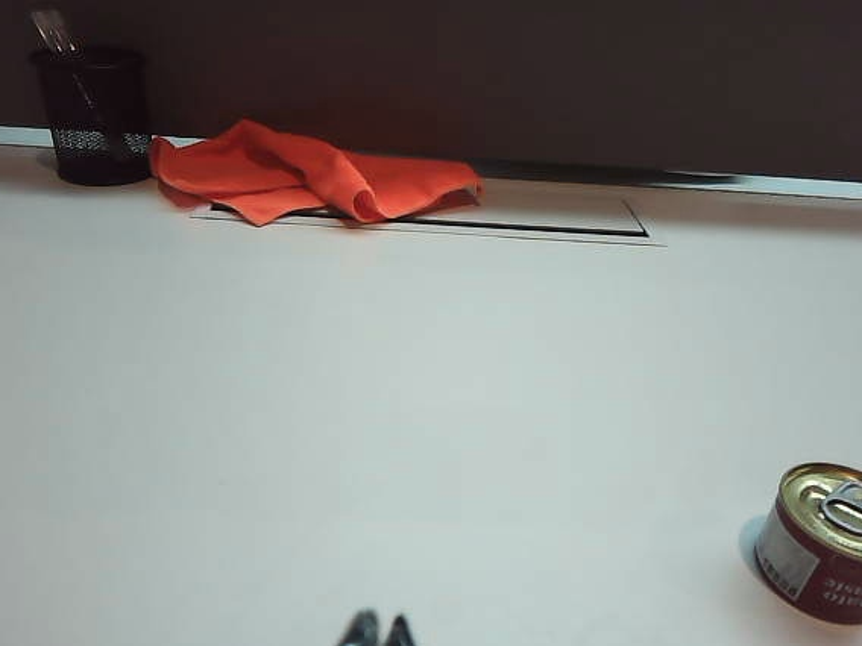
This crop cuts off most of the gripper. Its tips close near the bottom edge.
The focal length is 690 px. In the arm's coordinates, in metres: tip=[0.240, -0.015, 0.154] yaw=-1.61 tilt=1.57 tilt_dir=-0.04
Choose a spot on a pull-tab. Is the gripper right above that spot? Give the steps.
Pull-tab: pixel (856, 496)
Going straight down, the gripper lands: below the picture
Gap right in the picture ~ 0.178 m
Gap up in the picture ~ 0.157 m
Picture right, in the arm's axes = (cos(yaw), sin(yaw)) = (cos(-1.61), sin(-1.61)) = (-0.039, -0.999)
Picture up, in the arm's axes = (-sin(yaw), cos(yaw)) = (0.999, -0.039)
Move = gap right * picture right + gap up * picture up = 0.178 * (-0.039, -0.999) + 0.157 * (0.999, -0.039) = (0.150, -0.184) m
Goal = tip + move = (0.240, -0.015) + (0.150, -0.184) = (0.390, -0.199) m
Distance to move = sqrt(0.150**2 + (-0.184)**2) = 0.237 m
Lined up (within 0.02 m)? 0.237 >= 0.02, so no
